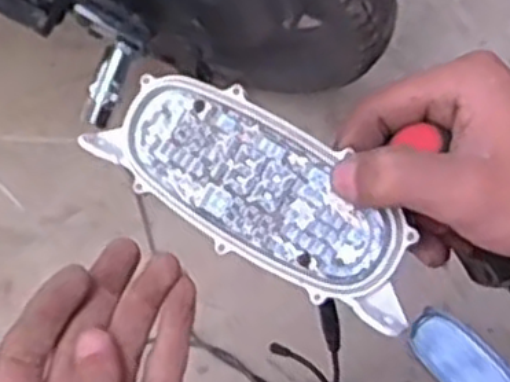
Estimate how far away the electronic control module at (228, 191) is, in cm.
35.5
